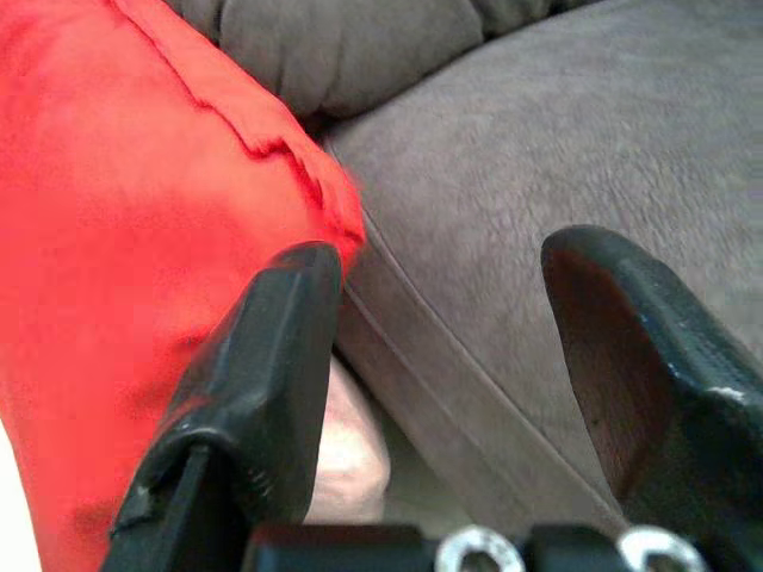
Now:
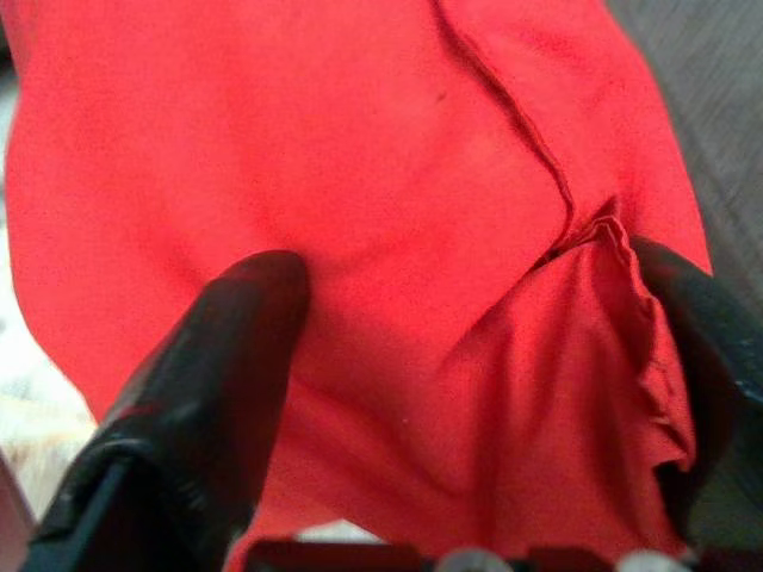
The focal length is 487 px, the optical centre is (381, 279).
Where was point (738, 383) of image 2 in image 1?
on the gripper
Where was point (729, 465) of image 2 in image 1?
on the gripper
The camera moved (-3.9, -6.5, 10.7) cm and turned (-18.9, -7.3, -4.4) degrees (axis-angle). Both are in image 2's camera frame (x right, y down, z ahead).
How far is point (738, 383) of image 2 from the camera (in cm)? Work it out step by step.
Match in image 1: it moves with the camera, so can't triangulate
Estimated depth ≈ 6.0 cm
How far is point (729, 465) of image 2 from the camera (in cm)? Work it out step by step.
Match in image 1: it moves with the camera, so can't triangulate
Estimated depth ≈ 6.2 cm
